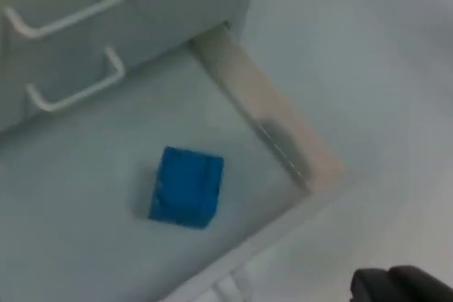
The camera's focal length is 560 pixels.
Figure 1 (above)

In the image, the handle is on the left.
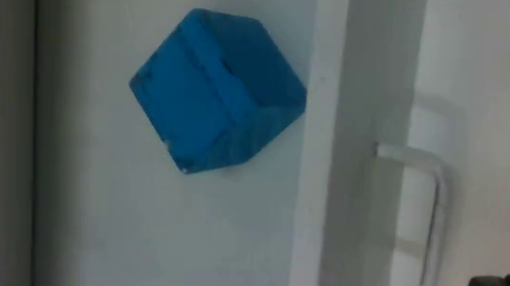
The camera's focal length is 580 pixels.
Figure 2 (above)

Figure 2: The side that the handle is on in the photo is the right.
